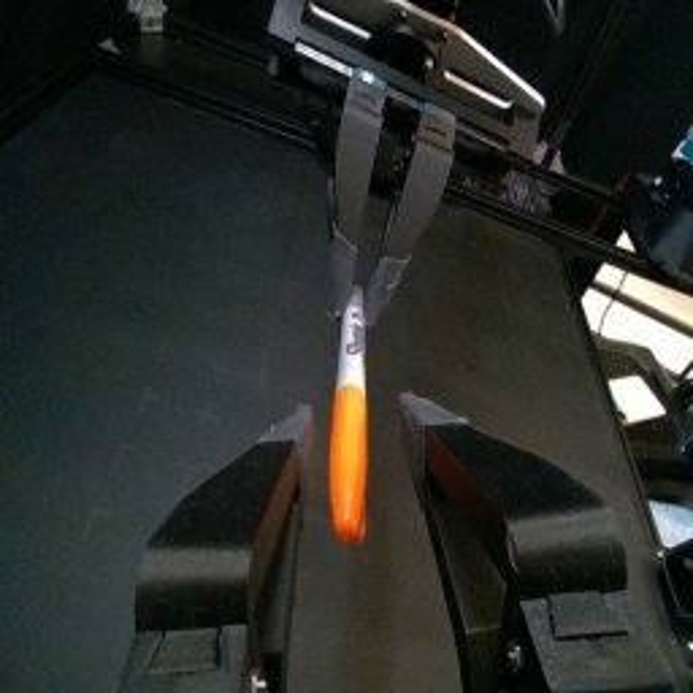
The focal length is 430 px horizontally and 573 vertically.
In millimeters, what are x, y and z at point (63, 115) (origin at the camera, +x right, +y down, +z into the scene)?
(-365, -229, 541)

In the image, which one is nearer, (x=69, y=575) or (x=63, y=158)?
(x=69, y=575)

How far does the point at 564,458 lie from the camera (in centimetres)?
44.4

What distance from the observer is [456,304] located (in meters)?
0.54

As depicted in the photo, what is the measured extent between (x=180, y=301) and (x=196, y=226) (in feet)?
0.32

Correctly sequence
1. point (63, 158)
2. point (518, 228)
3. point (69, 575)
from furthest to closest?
point (518, 228) > point (63, 158) > point (69, 575)

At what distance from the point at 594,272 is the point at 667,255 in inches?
10.57

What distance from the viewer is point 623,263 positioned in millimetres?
716

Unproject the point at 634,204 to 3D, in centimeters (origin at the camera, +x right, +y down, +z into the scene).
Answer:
(53.8, -20.6, 78.1)

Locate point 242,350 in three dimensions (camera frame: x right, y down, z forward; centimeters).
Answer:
(-10.1, -0.1, 41.2)

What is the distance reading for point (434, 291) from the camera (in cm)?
54.1

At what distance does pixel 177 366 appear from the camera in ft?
1.25

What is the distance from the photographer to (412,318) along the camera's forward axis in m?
0.50

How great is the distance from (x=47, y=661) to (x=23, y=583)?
4.3 cm

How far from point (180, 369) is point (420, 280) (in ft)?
1.00

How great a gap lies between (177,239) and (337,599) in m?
0.33

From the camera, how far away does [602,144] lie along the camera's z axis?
80.3 centimetres

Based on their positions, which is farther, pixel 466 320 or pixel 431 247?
pixel 431 247

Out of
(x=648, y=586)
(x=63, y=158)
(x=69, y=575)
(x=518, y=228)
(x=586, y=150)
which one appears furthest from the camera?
(x=586, y=150)

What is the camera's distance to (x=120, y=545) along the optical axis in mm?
293

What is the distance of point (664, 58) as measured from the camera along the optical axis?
717 mm

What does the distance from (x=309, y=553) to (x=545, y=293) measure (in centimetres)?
45.6

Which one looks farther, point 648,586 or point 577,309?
point 577,309
